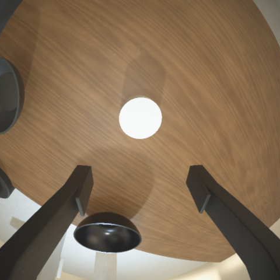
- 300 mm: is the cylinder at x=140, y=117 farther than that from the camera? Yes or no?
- no
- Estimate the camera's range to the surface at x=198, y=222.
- about 334 mm
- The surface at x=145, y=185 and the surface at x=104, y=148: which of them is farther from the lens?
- the surface at x=145, y=185
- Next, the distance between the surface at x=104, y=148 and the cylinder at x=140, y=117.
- about 77 mm
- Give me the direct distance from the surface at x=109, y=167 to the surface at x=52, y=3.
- about 272 mm
